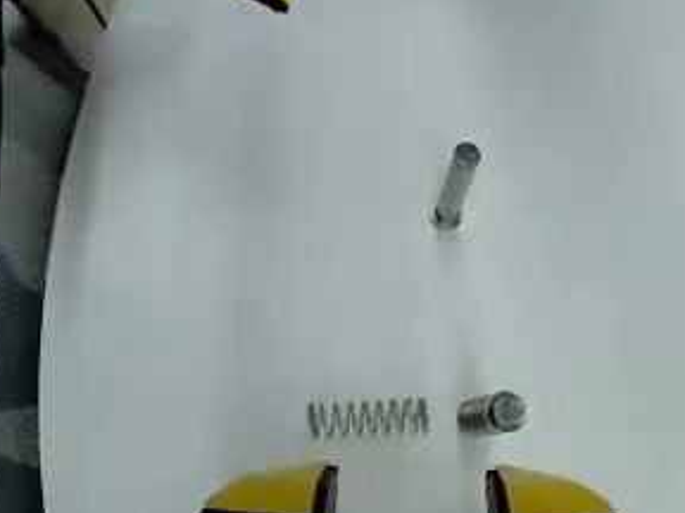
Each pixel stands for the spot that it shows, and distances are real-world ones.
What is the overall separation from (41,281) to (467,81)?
28.5 cm

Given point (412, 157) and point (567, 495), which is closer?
point (567, 495)

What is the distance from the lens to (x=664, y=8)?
31.6 centimetres

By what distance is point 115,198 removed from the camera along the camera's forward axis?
0.261 metres

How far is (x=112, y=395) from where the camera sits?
222mm

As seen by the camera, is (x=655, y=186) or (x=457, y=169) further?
(x=655, y=186)

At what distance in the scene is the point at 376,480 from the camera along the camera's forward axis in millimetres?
205

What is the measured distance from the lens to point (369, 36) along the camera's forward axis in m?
0.297

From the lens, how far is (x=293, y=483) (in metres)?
0.100

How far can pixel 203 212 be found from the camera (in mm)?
255

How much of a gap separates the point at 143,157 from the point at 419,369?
0.189 meters

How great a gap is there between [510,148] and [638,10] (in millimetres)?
198

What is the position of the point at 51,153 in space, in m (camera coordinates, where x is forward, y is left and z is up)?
(0.273, 0.184, 0.063)

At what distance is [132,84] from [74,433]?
0.210 m

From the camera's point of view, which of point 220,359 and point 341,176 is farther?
point 341,176

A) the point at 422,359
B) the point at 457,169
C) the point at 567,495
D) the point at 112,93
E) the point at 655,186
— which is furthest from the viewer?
the point at 112,93

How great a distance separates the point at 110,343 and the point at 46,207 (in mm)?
105

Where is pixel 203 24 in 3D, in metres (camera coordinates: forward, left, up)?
(0.308, 0.098, 0.156)

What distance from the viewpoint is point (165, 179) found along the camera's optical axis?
264mm

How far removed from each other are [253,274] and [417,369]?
3.54 inches

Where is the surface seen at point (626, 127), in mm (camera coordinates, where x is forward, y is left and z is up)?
(270, -175, 81)

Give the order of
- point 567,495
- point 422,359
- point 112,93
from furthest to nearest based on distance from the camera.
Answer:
point 112,93 → point 422,359 → point 567,495

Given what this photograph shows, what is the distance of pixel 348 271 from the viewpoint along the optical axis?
0.241m
